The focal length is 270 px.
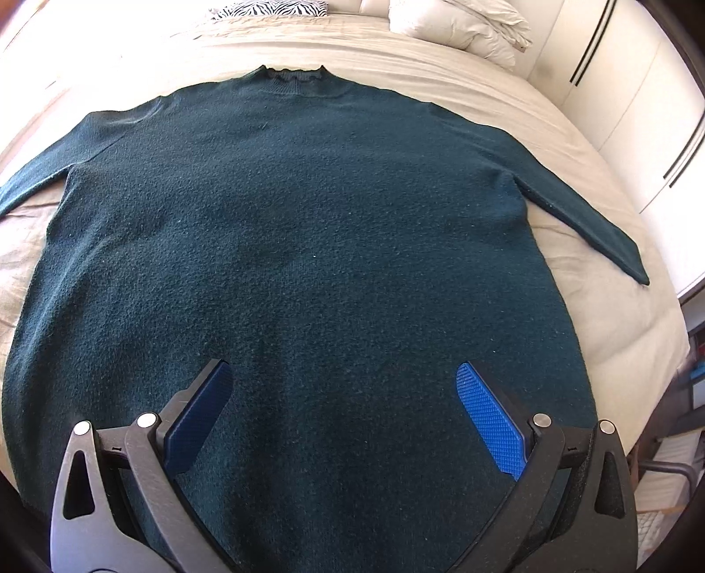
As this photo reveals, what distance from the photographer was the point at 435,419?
138mm

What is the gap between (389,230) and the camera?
19.6 cm

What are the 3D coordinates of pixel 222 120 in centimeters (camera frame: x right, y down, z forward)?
(-13.3, -18.1, 23.5)

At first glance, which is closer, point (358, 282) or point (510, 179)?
point (358, 282)

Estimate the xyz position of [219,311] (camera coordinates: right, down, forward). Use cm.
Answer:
(-7.2, 1.5, 14.6)

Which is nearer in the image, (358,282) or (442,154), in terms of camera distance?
(358,282)

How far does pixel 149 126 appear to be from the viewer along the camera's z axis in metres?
0.219

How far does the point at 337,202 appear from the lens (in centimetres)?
20.0

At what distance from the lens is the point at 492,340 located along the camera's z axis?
168mm

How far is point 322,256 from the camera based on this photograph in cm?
17.6

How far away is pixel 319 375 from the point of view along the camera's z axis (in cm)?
14.1

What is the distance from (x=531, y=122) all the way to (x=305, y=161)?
59.0cm

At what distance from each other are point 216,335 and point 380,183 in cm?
17.3

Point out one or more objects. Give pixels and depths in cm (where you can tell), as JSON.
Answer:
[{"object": "bed", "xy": [608, 335]}, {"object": "dark green sweater", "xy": [299, 246], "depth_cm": 17.6}]

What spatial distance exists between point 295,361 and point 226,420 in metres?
0.050

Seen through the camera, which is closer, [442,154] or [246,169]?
[246,169]

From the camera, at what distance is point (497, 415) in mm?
72

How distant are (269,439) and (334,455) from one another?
34mm
